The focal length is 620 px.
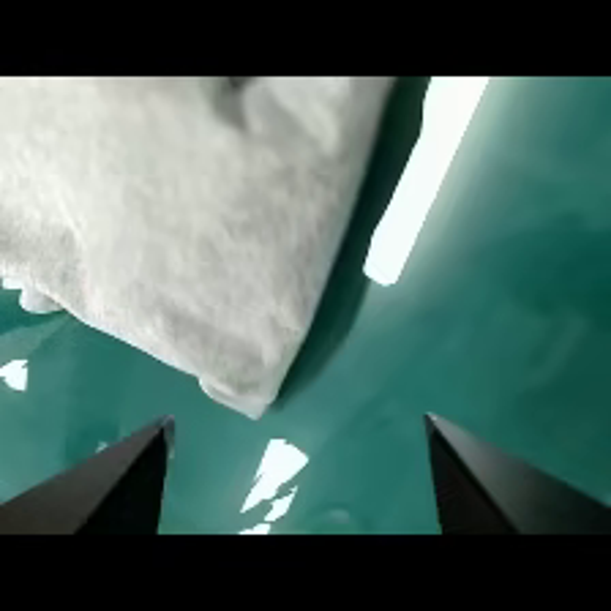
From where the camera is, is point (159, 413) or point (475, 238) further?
point (159, 413)

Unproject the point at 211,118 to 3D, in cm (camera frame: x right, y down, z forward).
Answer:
(-1.6, -6.7, 18.8)

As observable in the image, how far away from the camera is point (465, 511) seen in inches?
5.50

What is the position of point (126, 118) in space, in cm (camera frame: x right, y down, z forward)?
(-4.6, -7.3, 20.8)

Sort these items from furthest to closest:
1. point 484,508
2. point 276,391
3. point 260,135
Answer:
point 276,391 > point 260,135 > point 484,508

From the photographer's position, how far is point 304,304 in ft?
0.69

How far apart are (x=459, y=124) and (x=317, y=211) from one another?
1.96 inches

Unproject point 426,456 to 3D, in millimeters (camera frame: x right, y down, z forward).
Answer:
(61, 44, 236)

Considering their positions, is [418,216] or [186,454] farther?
[186,454]

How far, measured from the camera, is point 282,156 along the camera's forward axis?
0.593 feet

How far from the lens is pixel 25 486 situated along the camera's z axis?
45.3cm

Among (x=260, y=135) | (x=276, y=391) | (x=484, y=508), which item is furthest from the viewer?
(x=276, y=391)

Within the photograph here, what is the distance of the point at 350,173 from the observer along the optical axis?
0.603 ft

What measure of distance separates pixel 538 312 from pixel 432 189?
5.0 centimetres

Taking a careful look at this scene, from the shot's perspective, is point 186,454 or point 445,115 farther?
point 186,454

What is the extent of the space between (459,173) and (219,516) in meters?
0.22

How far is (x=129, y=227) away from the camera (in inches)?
8.93

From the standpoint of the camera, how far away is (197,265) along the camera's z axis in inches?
8.52

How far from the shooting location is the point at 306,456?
27.4 centimetres

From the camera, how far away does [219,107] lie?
187 millimetres

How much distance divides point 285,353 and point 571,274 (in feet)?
0.31

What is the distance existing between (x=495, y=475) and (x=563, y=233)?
9.0cm
